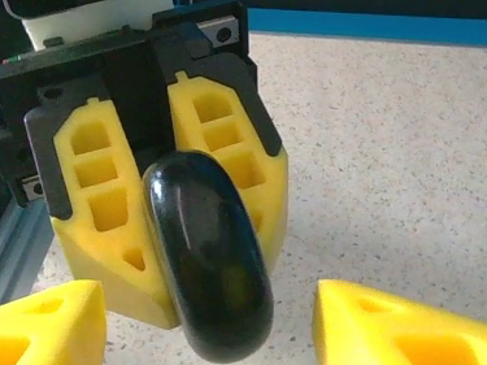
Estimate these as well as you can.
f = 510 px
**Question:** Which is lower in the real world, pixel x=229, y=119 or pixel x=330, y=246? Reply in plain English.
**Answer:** Pixel x=330, y=246 is lower.

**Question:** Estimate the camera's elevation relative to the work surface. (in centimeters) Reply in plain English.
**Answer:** The camera is at 34.1 centimetres.

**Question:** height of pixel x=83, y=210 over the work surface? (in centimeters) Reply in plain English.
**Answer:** It's 23.8 centimetres up.

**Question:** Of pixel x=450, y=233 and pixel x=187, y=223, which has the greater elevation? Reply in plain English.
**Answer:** It's pixel x=187, y=223.

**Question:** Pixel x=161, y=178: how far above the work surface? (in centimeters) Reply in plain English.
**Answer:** Its height is 25.6 centimetres.

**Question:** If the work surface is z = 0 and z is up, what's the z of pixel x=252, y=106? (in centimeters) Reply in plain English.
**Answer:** It's 24.3 centimetres up.

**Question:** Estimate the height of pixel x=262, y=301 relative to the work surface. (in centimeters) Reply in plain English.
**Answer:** It's 24.4 centimetres up.

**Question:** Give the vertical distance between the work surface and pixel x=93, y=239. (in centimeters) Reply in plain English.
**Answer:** It's 23.6 centimetres up.

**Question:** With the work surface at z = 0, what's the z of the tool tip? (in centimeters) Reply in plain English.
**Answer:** The tips are 25.4 centimetres up.

